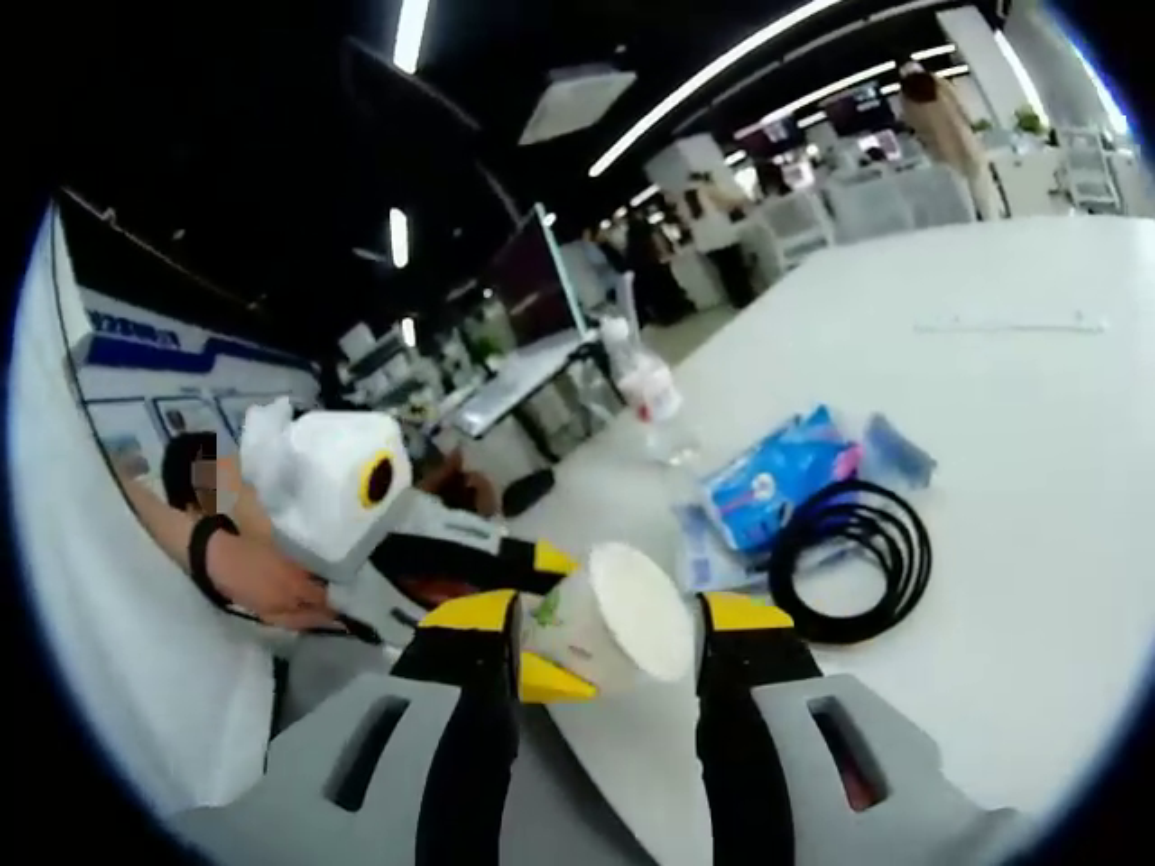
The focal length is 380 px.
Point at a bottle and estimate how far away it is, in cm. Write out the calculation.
Pixel: (643, 377)
Edges: (616, 318), (683, 463)
Apparent span = sqrt((683 - 616)^2 + (463 - 318)^2) = 160 px
Physical span ≈ 17.7 cm
Depth = focal length * physical span / apparent span = 380 * 17.7 / 160 = 42.0 cm
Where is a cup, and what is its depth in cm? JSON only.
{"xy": [616, 623], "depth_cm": 14.1}
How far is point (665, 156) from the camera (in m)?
3.576
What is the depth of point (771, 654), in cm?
6.6
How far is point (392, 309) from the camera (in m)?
3.945
